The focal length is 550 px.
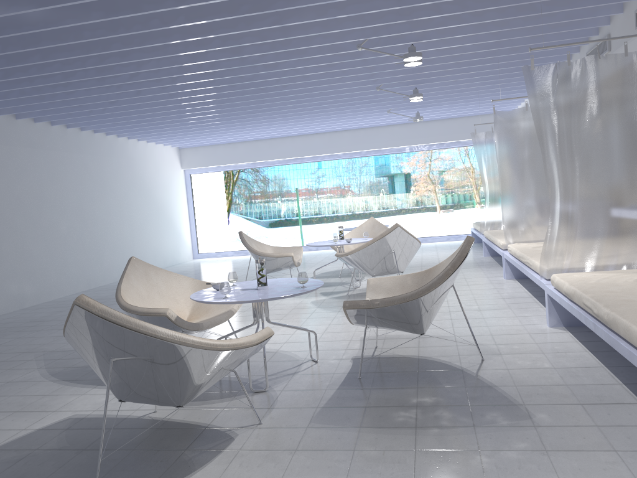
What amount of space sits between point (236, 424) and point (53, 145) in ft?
21.9

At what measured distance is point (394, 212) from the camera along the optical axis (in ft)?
42.9

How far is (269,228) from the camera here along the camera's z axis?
44.9ft

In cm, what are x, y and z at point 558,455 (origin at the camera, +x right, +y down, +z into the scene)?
(91, 82, 210)

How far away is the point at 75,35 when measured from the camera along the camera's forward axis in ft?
14.2

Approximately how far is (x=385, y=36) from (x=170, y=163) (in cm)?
760

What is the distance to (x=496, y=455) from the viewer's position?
2137 millimetres

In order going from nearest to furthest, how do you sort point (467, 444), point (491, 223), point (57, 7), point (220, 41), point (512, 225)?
point (467, 444), point (57, 7), point (220, 41), point (512, 225), point (491, 223)

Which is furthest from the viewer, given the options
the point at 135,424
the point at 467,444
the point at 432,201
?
the point at 432,201

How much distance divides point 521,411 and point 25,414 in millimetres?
2631

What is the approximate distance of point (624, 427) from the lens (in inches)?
89.8

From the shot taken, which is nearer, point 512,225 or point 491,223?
point 512,225

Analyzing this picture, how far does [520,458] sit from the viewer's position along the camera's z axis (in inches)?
82.6

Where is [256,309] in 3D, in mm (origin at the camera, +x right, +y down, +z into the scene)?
(-379, 432, 3377)

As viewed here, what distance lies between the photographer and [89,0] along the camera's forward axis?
11.7ft

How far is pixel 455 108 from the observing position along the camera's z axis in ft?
32.4

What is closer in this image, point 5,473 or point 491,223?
point 5,473

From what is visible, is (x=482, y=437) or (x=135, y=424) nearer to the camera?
(x=482, y=437)

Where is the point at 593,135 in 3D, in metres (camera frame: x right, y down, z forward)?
(1.91, -0.71, 3.83)

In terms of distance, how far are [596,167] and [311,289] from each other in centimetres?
223

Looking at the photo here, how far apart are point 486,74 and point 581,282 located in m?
4.44

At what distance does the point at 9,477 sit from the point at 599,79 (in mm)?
4102

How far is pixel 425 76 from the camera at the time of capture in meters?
6.90
